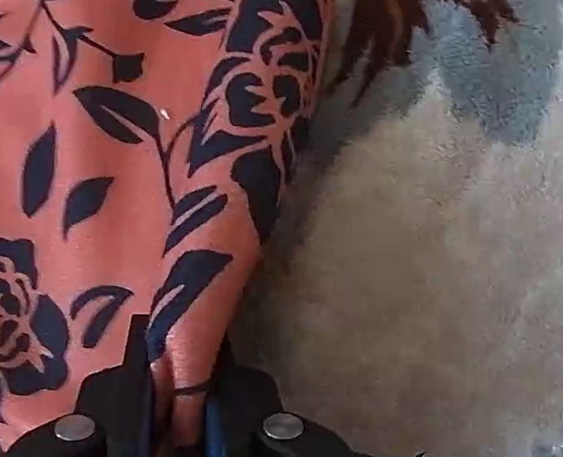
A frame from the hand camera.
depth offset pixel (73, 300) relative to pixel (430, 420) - 2.8 cm
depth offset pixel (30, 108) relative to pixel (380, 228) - 3.3 cm
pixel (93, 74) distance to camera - 15.9 cm
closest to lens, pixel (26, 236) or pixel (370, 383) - Pixel (370, 383)
